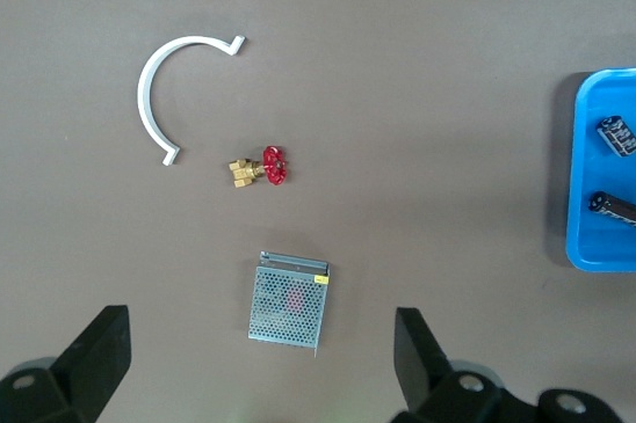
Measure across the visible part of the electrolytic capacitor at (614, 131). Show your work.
Real size ≈ 5.6 cm
Edges: (604, 118), (631, 153)
Size in pixels = √((631 - 604)² + (153 - 118)²) = 44 px
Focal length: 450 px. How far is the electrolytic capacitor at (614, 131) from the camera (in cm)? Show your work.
Depth = focal length · real size / size in pixels = 450 · 5.6 / 44 = 57.3 cm
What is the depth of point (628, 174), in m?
0.591
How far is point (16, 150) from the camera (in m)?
0.644
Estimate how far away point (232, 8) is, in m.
0.590
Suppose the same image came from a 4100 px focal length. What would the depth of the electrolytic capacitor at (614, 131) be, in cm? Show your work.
Depth = focal length · real size / size in pixels = 4100 · 5.6 / 44 = 521.8 cm
